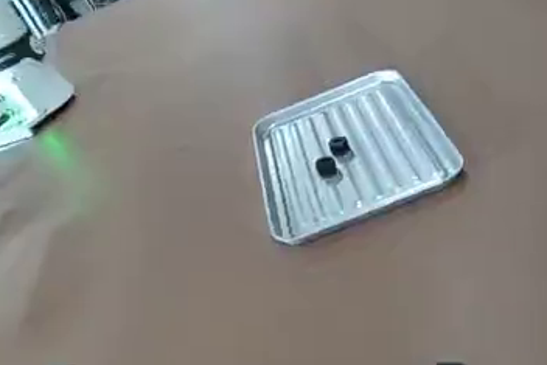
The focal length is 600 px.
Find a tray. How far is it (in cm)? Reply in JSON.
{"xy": [403, 157], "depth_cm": 62.3}
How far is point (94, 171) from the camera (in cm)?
87.1
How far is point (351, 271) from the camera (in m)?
0.527
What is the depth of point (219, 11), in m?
1.268
